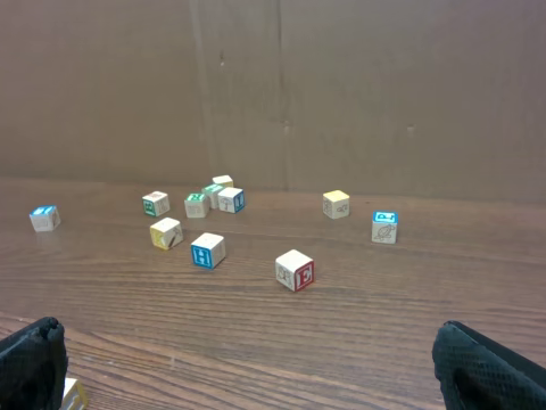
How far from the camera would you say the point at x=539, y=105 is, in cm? Looks like 50.5 cm.
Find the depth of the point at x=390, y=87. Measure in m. I'd estimate 0.546 m.
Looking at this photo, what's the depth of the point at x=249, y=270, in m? 0.445 m.
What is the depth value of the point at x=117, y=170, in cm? 76.7 cm, roughly.
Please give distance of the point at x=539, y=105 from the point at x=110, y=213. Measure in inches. They're about 26.0 in apart.
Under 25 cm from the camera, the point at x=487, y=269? nope
